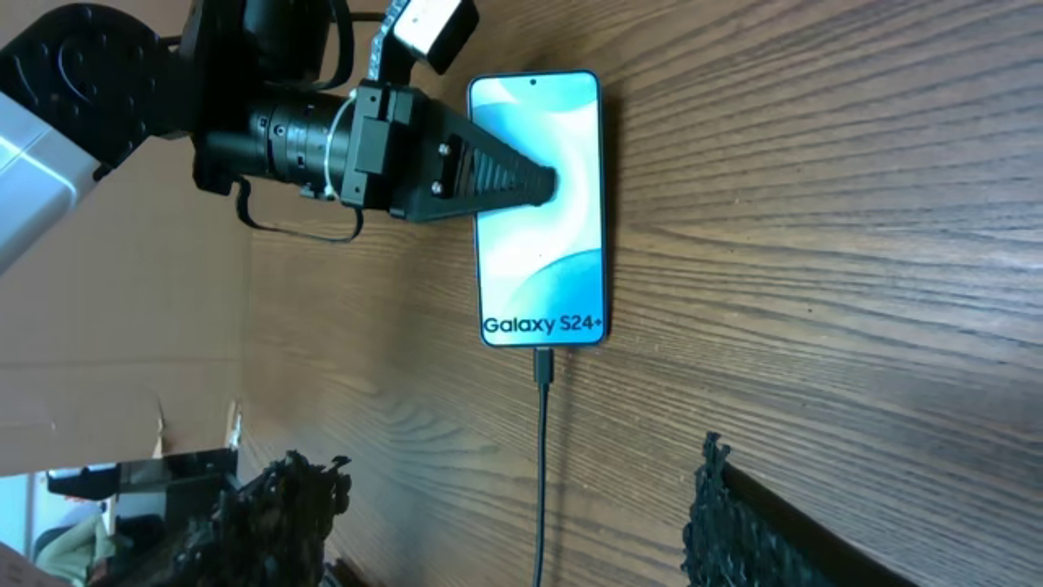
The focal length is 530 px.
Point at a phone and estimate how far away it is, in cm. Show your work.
Position in the image: (538, 108)
Opposite edges: (533, 74), (546, 344)
Span in the image = √((546 - 533)² + (344 - 74)²) = 270 px
Physical span ≈ 15.4 cm
Depth = focal length · physical span / span in the image = 530 · 15.4 / 270 = 30.2 cm
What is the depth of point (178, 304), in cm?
80.4
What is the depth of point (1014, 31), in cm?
19.0
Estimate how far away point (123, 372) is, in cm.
76.4
